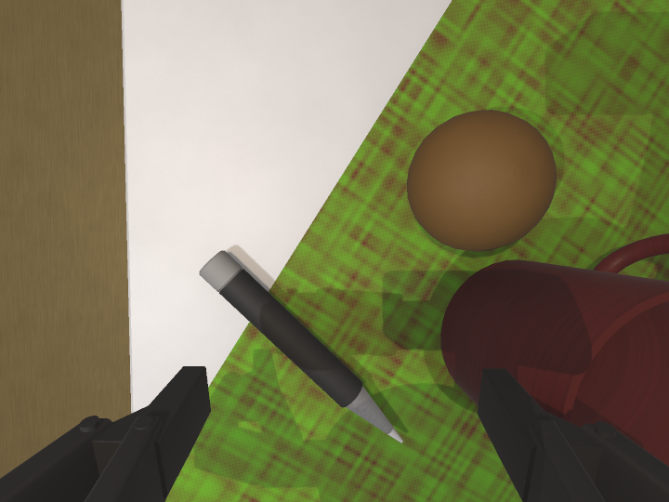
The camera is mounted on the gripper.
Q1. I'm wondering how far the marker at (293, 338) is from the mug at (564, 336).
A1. 12.1 cm.

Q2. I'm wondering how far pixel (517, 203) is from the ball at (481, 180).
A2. 1.7 cm.

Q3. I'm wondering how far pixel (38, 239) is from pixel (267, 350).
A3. 80.3 cm.

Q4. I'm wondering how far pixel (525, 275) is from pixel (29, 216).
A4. 93.0 cm.

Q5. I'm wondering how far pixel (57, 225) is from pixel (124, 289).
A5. 18.9 cm.

